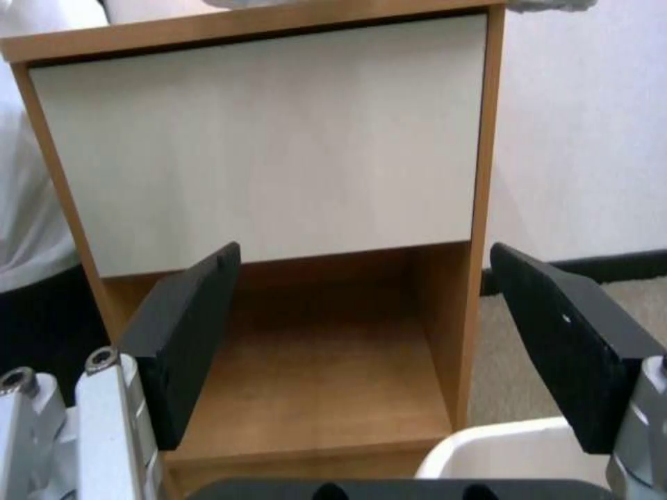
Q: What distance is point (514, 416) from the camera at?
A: 56.6 centimeters
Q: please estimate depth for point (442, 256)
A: 42.5 centimeters
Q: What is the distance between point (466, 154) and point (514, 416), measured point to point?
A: 43.0 centimeters
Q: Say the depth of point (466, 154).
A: 29.0 centimeters
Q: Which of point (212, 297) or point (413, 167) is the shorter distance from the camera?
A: point (212, 297)
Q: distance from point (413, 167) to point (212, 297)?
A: 22.2 centimeters
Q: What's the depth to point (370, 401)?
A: 48.8 centimeters
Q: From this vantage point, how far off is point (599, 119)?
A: 61.7 centimeters
